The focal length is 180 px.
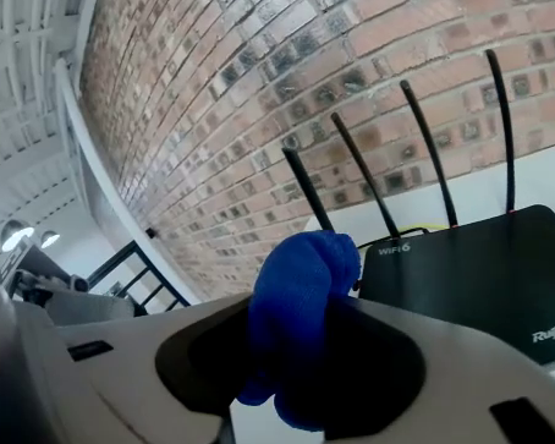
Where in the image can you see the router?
[489, 273]

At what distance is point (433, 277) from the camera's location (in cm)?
15.4

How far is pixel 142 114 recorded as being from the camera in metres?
0.669

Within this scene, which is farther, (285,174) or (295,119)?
(285,174)

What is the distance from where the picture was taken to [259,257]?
825 millimetres

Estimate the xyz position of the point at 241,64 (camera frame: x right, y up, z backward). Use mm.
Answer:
(-101, 398, -371)

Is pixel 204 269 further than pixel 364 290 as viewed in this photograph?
Yes

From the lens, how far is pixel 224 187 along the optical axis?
2.190ft

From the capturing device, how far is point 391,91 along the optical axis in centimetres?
26.9

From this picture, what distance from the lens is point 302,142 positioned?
428 mm

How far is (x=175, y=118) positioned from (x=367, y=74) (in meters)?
0.652

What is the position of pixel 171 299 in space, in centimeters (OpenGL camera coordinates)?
(-95.1, -70.4, -152.3)

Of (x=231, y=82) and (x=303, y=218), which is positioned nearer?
(x=231, y=82)

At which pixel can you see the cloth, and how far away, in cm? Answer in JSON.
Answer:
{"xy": [300, 328], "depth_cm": 8.6}

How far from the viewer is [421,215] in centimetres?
28.8

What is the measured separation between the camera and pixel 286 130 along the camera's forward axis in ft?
1.402

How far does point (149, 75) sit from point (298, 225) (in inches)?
32.54

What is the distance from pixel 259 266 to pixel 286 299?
0.804 metres

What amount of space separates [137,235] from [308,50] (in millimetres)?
1434
